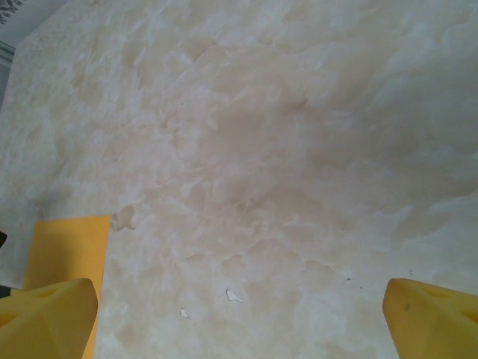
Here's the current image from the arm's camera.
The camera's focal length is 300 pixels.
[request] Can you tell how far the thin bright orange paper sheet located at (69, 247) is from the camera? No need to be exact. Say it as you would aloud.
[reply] Fifteen inches
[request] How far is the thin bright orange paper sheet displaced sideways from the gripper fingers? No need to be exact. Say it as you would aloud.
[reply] Left eight inches
